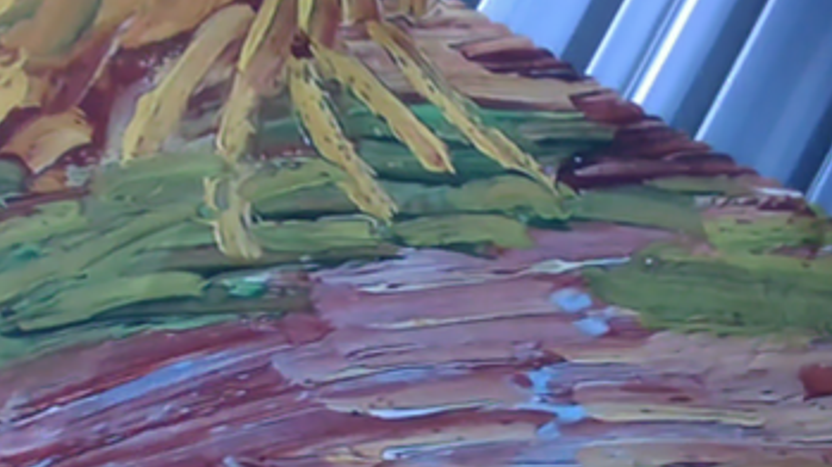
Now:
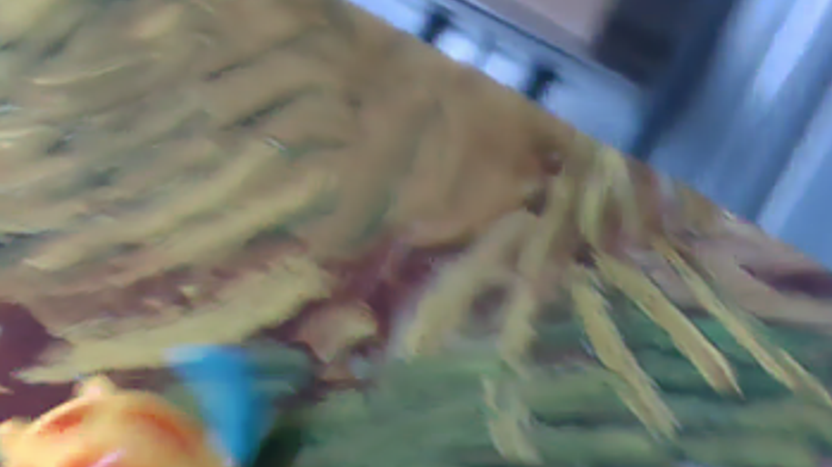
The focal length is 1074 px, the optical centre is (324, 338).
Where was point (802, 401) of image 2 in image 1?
[514, 178]
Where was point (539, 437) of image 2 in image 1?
[261, 233]
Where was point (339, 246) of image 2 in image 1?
[48, 51]
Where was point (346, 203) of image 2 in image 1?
[51, 6]
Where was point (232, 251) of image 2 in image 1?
out of view
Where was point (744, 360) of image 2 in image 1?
[459, 142]
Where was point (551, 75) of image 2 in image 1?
out of view
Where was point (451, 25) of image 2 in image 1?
out of view
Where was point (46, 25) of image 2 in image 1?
out of view
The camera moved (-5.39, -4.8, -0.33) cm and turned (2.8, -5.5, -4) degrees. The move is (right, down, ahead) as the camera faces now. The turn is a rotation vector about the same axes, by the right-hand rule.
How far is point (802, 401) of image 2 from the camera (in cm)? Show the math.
In image 1: (514, 178)
Lens distortion: small
With the camera's turn undone = (514, 178) rotated by (-2.8, 5.5, 4) degrees = (630, 246)
Disparity in x = 630 - 802 = -172 px
Pixels from centre = 630 - 324 = 306 px
Depth = (focal length * move right - pixels from centre * move ahead) / disparity = (1074 * (-5.39) - 306 * (-0.33)) / (-172) = (-5788.86 - (-100.98)) / (-172) = -5687.88 / (-172) = 33.1 cm
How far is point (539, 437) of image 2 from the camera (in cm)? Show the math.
In image 1: (261, 233)
Lens distortion: small
With the camera's turn undone = (261, 233) rotated by (-2.8, 5.5, 4) degrees = (370, 285)
Disparity in x = 370 - 539 = -169 px
Pixels from centre = 370 - 324 = 46 px
Depth = (focal length * move right - pixels from centre * move ahead) / disparity = (1074 * (-5.39) - 46 * (-0.33)) / (-169) = (-5788.86 - (-15.18)) / (-169) = -5773.68 / (-169) = 34.2 cm
